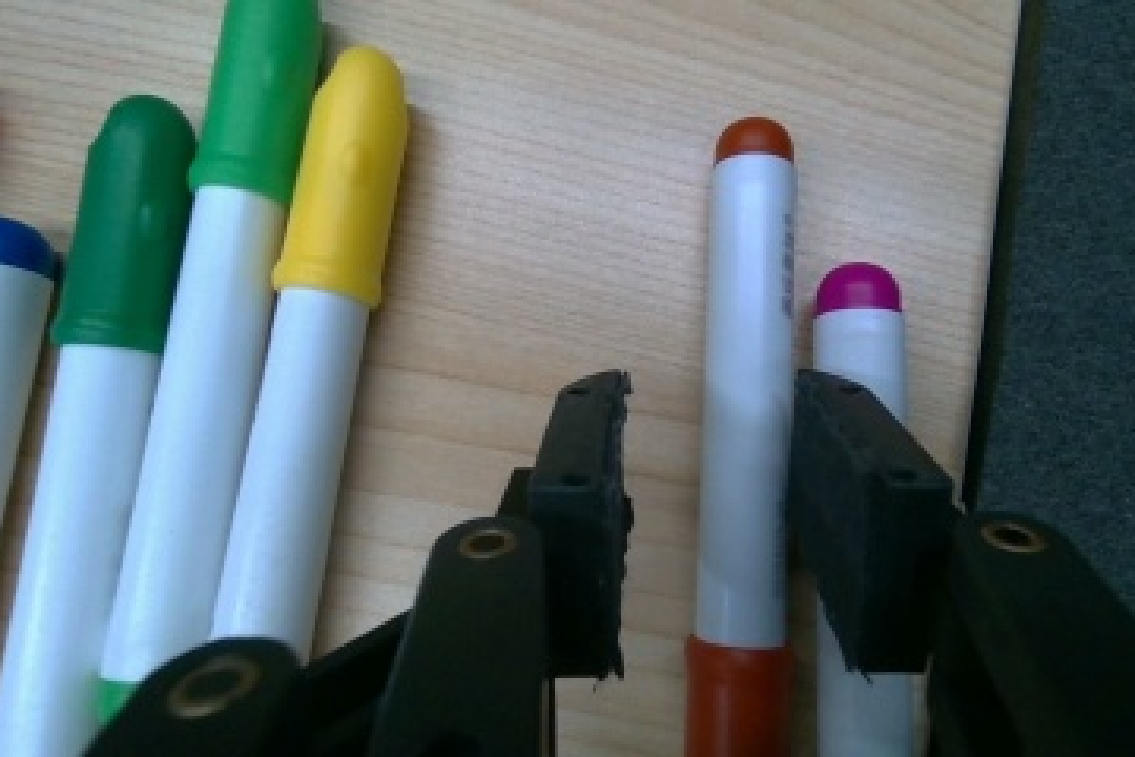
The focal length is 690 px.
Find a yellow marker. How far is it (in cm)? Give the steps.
Pixel: (329, 269)
Edges: (272, 342), (359, 357)
Size in the image = √((359 − 272)² + (357 − 342)²) = 88 px
Actual size ≈ 1.4 cm
Depth = focal length × actual size ÷ size in the image = 690 × 1.4 ÷ 88 = 11.0 cm
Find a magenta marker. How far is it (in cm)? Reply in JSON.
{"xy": [862, 701], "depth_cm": 8.6}
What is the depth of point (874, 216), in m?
0.132
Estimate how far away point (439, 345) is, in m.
0.128
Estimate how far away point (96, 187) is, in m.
0.117
